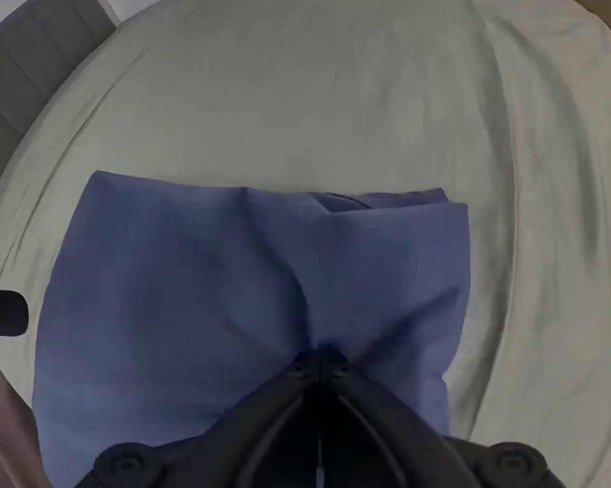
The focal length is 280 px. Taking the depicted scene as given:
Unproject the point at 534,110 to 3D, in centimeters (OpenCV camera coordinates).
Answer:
(15.6, -9.1, 13.1)

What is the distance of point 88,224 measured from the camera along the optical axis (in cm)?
12.8

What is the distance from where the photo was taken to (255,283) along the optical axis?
0.110 m

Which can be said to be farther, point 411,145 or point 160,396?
point 411,145

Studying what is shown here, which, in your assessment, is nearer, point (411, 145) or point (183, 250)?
point (183, 250)

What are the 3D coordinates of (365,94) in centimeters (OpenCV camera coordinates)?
(3.9, -10.0, 16.4)

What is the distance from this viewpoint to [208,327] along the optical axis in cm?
10.8

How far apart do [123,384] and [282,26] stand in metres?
0.339

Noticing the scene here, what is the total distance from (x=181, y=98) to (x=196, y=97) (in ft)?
0.066

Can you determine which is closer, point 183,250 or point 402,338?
point 402,338

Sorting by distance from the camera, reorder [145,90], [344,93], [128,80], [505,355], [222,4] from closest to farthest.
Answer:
1. [505,355]
2. [344,93]
3. [145,90]
4. [128,80]
5. [222,4]

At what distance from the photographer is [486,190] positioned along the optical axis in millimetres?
119

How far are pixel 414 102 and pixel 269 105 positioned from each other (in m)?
0.099

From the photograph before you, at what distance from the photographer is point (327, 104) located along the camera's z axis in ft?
0.549

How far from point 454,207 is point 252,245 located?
0.288 feet

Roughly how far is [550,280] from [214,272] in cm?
15.5

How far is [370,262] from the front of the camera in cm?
9.7

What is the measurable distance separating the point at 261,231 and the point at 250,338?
4.4 centimetres

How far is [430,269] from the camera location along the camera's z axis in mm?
95

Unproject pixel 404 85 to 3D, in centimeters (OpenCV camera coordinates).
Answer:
(6.7, -10.8, 16.1)

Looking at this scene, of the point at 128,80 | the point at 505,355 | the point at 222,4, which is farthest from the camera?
the point at 222,4

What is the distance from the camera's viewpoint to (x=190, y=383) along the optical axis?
101 mm

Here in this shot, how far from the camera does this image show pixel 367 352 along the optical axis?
9.5cm
